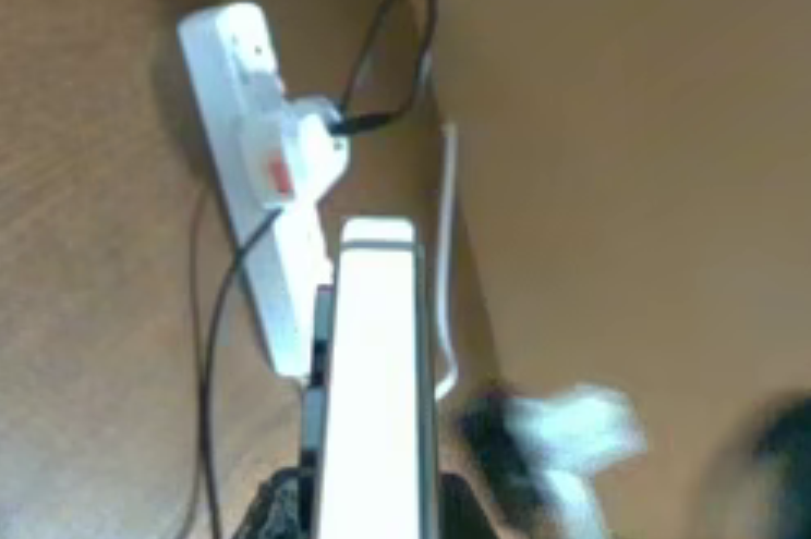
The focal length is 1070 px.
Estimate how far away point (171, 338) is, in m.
0.50
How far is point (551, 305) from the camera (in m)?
0.97
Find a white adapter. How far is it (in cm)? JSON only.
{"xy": [279, 151], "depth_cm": 53.4}
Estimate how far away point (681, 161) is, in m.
0.89
